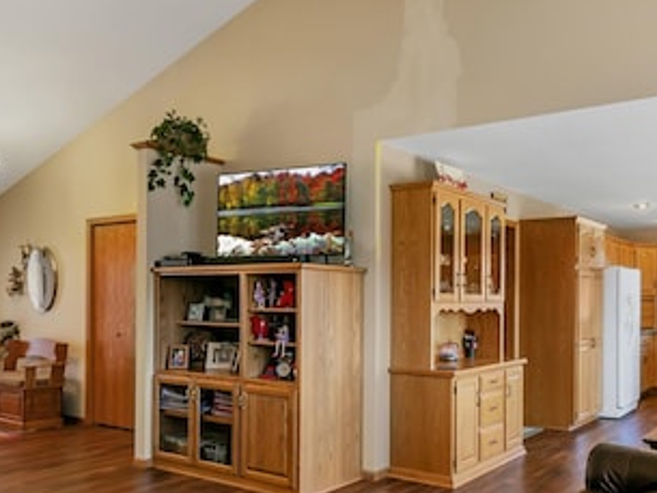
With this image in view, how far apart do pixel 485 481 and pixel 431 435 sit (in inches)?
20.7

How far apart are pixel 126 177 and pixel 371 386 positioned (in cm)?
353

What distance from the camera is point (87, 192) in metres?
7.23

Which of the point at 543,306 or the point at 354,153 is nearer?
the point at 354,153

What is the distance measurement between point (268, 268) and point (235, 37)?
91.4 inches

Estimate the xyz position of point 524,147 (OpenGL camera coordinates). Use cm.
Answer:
(142, 70, -468)

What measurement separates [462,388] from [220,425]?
1.81m

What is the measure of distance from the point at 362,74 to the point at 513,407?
2859 millimetres

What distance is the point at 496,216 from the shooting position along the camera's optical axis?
537 cm

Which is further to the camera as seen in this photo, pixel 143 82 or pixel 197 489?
pixel 143 82

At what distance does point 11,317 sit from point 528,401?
235 inches

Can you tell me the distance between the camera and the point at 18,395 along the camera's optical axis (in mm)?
6735

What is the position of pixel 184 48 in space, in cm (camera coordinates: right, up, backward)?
(-122, 170, -620)

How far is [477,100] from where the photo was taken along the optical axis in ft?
14.0

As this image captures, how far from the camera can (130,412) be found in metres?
6.70

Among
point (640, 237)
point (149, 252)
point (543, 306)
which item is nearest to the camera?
point (149, 252)

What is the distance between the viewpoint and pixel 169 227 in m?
5.50

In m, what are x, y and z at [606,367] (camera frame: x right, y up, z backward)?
(3.09, -1.34, -6.89)

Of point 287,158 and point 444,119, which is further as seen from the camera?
point 287,158

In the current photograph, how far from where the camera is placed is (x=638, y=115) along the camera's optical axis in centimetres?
383

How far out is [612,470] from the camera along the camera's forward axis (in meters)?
2.66

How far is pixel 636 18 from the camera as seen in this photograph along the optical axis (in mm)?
3626

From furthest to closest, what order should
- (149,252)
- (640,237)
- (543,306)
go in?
(640,237), (543,306), (149,252)
